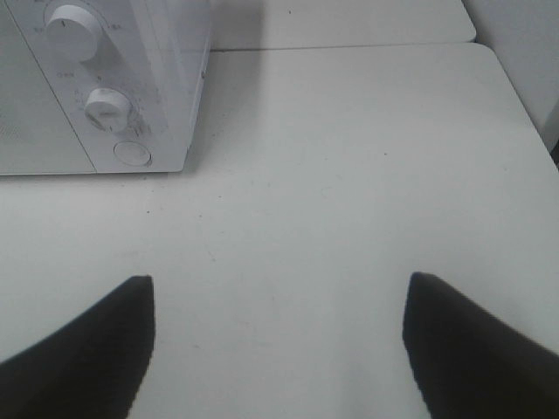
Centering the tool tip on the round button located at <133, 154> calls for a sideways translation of 6 inches to the left.
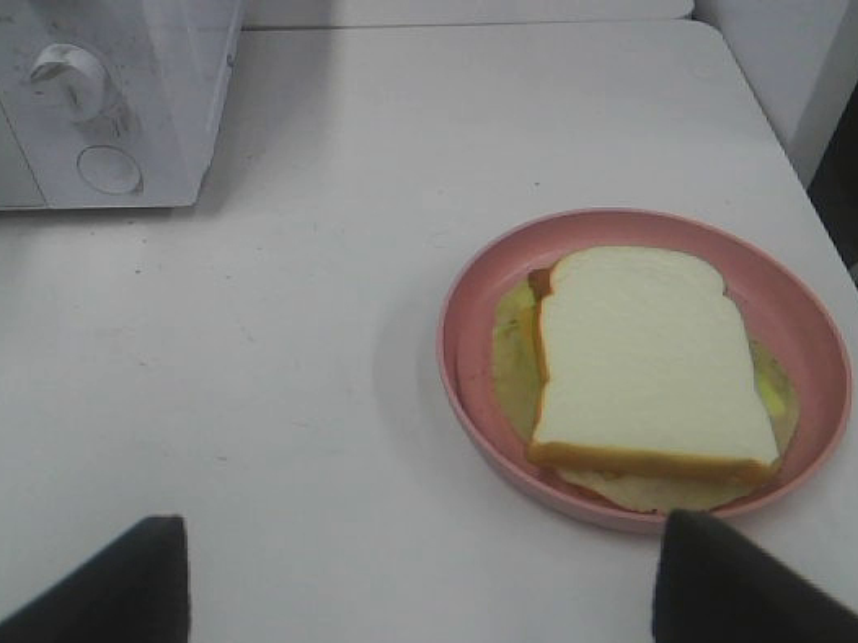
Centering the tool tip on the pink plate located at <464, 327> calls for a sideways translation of 1 inch to the right.
